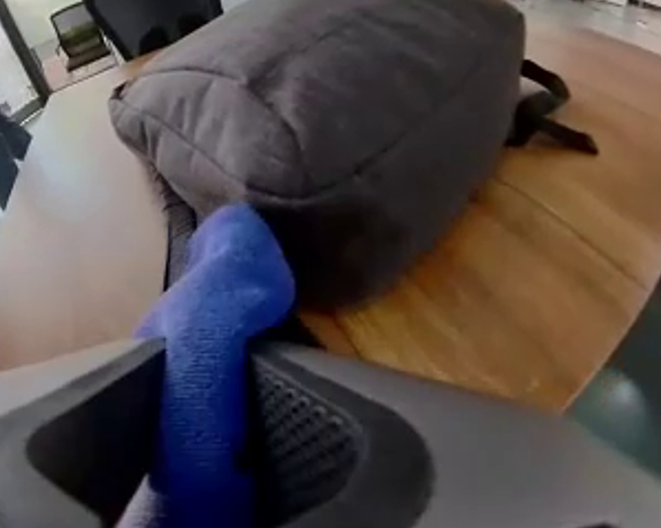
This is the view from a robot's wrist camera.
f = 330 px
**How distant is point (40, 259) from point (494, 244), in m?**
about 0.41 metres

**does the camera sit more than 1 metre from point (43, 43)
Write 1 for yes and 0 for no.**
1

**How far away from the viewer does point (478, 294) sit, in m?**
about 0.24 metres

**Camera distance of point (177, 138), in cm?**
about 19 centimetres

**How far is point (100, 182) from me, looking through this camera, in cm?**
about 33 centimetres

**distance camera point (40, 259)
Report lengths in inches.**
about 10 inches

